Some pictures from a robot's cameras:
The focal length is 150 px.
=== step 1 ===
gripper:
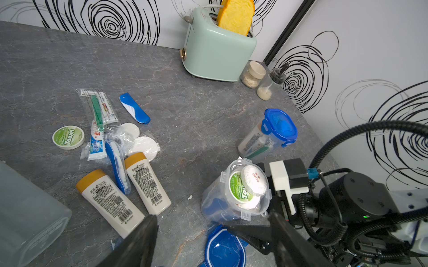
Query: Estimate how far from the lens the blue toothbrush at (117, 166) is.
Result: Depth: 28.3 centimeters.
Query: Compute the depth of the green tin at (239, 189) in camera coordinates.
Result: Somewhere near 21.9 centimeters.
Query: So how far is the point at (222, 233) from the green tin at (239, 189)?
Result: About 14.5 centimeters, straight-line.
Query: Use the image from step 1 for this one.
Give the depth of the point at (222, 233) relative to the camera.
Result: Somewhere near 30.7 centimeters.
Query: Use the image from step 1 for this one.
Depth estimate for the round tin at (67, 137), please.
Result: That's 28.4 centimeters.
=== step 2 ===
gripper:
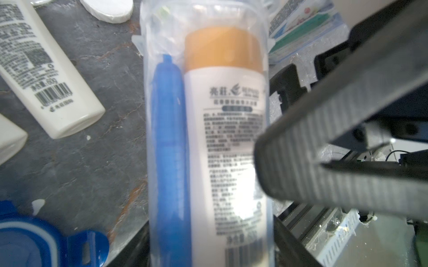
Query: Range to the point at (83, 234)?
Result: The camera is 12.0 centimeters from the point at (83, 234).
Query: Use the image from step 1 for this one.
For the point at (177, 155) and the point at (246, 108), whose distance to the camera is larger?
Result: The more distant is the point at (246, 108).
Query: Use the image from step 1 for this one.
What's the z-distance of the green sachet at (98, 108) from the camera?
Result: I'd say 31.8 centimeters.
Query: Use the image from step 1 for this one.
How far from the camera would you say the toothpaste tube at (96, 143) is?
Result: Maybe 28.4 centimeters.
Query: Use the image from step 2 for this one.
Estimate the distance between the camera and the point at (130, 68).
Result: 15.3 centimeters.
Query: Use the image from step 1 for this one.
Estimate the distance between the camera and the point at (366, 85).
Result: Looks like 55.9 centimeters.
